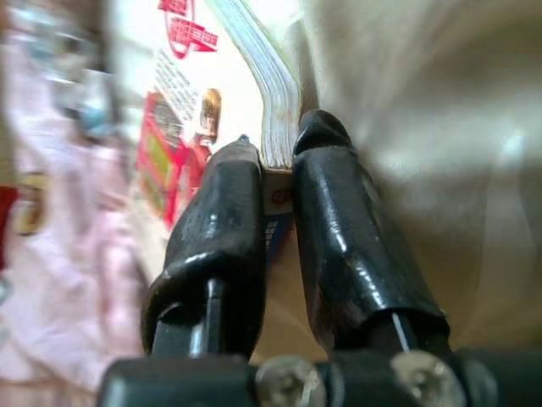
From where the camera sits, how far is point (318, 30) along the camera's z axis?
0.10 meters

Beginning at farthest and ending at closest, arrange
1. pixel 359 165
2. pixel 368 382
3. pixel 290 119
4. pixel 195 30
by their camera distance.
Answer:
pixel 195 30, pixel 290 119, pixel 359 165, pixel 368 382

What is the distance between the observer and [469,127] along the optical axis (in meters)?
0.09

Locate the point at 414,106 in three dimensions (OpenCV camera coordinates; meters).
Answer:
(0.040, -0.026, 0.091)

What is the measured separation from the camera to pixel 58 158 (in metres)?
0.39

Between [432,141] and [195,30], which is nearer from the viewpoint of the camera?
[432,141]

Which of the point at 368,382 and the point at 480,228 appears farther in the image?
the point at 480,228

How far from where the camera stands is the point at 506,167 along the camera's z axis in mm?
83

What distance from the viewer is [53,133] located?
391mm

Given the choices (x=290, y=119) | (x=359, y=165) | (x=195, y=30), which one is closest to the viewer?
(x=359, y=165)

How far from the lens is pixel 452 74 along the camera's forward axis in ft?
0.28

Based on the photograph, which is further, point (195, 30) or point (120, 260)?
point (120, 260)

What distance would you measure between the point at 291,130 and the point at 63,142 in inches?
14.90

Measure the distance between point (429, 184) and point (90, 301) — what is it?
336 mm

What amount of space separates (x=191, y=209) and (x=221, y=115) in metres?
0.07

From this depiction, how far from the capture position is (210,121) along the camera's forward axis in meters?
0.14

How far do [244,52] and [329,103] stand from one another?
40 millimetres

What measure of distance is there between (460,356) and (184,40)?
151mm

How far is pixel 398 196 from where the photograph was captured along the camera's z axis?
9.4 centimetres

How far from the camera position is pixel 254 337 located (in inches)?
2.72

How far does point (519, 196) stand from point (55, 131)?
442mm

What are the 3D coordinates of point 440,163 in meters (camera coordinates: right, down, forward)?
(0.046, -0.010, 0.089)

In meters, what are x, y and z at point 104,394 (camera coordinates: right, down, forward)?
(-0.023, 0.028, 0.048)
